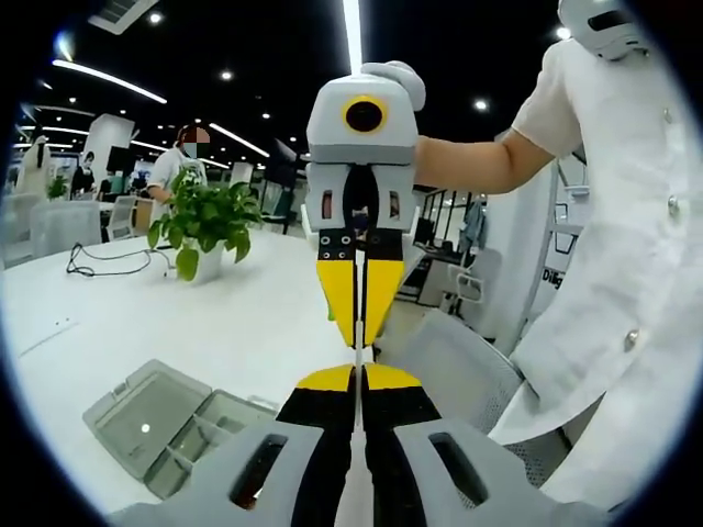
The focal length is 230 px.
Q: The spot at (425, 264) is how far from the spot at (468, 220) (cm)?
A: 83.2 cm.
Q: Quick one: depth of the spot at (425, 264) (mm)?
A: 3042 mm.
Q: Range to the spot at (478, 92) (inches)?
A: 84.1 in.
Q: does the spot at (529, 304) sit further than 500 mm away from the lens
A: Yes.
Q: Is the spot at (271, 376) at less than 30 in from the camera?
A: Yes.
